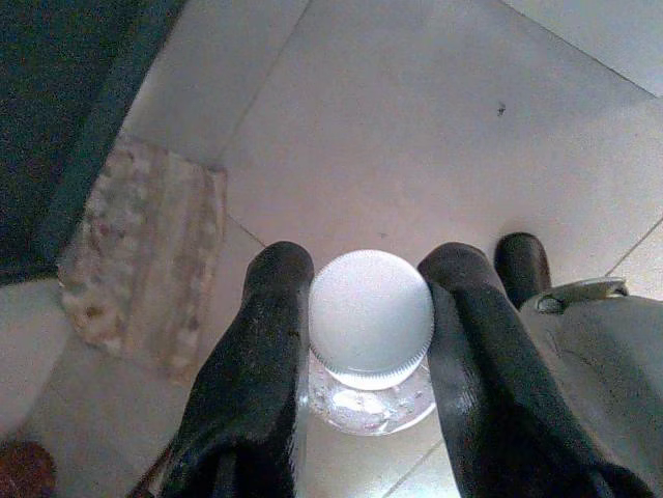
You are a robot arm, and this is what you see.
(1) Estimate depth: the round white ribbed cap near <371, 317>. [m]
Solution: 0.086m
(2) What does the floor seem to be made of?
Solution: The floor seems to be made of pale tiles.
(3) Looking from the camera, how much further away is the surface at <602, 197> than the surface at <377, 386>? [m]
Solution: 0.473m
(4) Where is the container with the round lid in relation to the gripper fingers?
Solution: The container is between the two gripper fingers.
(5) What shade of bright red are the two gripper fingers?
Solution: The gripper fingers are not red; they are black.
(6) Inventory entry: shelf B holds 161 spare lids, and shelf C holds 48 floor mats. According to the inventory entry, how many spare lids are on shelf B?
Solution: Shelf B holds 161 spare lids.
